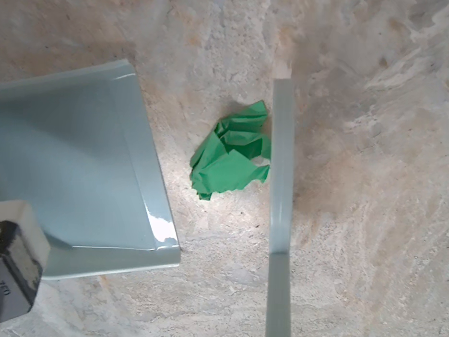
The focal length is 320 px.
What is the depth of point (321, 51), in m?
0.18
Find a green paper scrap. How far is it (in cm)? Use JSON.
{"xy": [231, 158], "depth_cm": 18.7}
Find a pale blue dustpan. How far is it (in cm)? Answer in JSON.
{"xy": [62, 158], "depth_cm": 21.1}
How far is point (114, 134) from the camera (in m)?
0.20
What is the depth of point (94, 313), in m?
0.27
